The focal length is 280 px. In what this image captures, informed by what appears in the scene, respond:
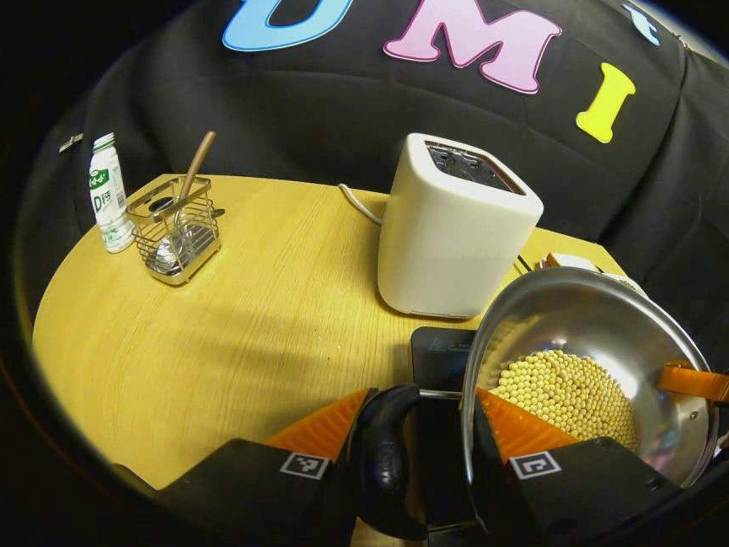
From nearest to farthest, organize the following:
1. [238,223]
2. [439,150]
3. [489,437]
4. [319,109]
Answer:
[489,437], [439,150], [238,223], [319,109]

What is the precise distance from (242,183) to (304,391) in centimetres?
46.7

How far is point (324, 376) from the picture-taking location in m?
0.23

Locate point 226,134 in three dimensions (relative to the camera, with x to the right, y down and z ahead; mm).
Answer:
(-359, -366, 512)

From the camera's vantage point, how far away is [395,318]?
0.954 ft

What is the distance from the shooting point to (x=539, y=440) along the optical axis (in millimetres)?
67

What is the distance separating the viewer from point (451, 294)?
0.848 feet

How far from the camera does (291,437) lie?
0.285 feet

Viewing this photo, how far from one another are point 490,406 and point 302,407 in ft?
0.51

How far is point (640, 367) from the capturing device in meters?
0.15

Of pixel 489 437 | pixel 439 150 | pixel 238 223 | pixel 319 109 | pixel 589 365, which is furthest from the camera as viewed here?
pixel 319 109

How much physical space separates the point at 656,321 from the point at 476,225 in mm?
219

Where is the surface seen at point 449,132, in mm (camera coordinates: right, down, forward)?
(170, -357, 511)

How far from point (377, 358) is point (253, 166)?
1.923 feet

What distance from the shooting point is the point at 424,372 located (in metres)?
0.19

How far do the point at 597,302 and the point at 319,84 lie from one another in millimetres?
640

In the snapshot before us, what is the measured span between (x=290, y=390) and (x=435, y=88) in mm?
629

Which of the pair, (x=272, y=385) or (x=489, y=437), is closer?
(x=489, y=437)

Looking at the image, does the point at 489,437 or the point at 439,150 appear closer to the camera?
the point at 489,437

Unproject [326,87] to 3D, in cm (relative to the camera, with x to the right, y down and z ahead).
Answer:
(-11.1, -44.1, 44.8)

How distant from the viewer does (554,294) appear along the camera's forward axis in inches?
6.90

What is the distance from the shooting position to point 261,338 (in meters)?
0.24
